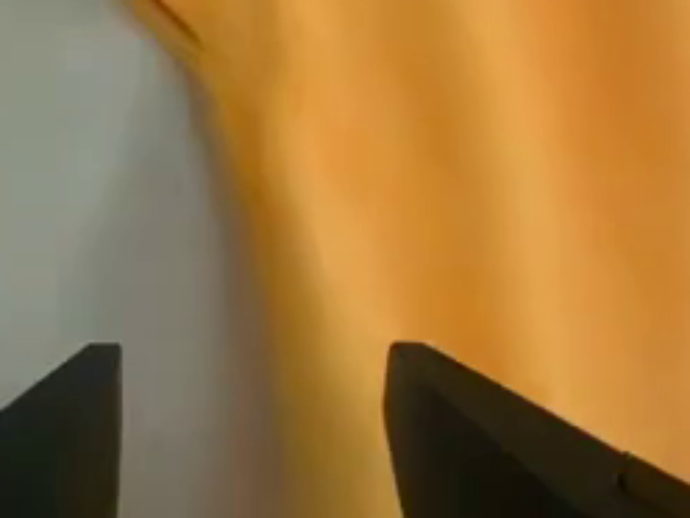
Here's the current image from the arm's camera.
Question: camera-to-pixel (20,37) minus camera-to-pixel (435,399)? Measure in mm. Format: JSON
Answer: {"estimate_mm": 50}

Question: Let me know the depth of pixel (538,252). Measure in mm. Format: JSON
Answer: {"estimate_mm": 161}

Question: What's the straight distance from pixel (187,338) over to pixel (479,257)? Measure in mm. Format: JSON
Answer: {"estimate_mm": 51}

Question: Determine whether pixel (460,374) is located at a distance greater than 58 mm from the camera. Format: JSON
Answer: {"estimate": true}

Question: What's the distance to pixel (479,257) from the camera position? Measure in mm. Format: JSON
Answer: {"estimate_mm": 157}

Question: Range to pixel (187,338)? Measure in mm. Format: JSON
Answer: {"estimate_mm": 142}

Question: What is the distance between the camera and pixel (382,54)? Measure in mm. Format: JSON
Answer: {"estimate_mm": 162}

